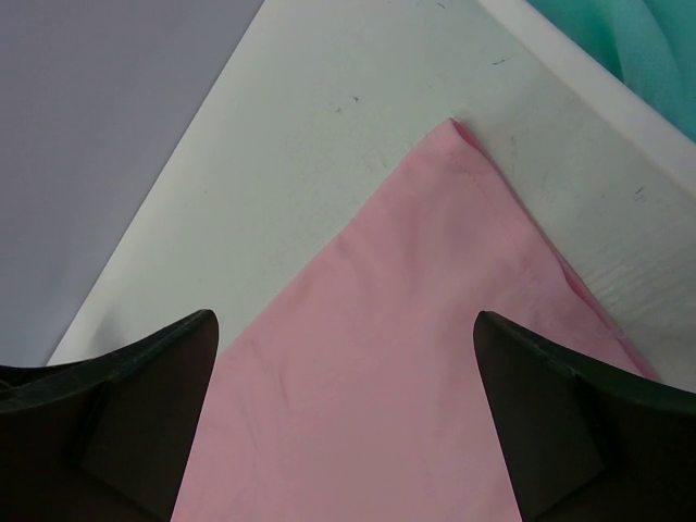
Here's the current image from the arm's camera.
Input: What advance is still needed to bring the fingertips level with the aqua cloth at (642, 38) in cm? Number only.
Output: 7.8
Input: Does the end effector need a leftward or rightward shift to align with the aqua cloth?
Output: right
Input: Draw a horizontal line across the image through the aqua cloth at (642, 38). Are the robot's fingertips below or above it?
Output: below
